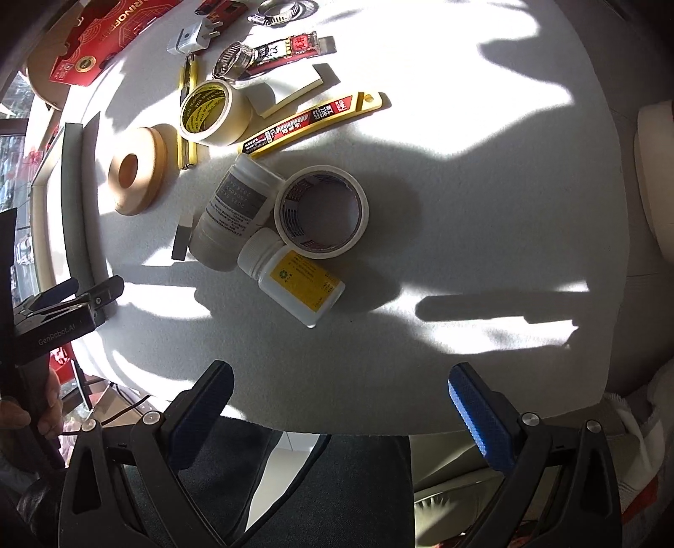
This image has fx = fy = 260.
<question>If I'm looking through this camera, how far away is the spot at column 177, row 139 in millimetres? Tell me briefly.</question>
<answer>The depth is 177 millimeters.</answer>
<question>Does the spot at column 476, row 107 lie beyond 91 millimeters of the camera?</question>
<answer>Yep</answer>
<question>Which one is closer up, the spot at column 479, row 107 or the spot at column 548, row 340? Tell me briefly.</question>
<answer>the spot at column 479, row 107</answer>
